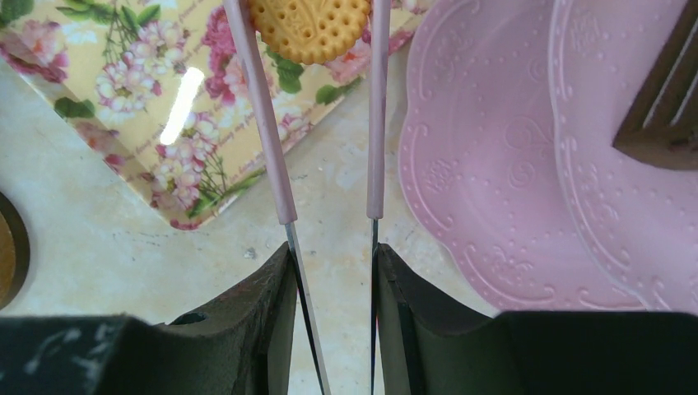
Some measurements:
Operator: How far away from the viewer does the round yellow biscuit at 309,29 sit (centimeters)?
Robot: 13.1
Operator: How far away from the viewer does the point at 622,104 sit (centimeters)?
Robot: 13.5
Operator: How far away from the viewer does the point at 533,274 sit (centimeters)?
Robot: 24.6
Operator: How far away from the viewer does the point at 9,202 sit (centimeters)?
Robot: 24.7
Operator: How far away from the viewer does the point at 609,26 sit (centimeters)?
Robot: 13.2
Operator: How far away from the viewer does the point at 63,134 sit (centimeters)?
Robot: 24.4
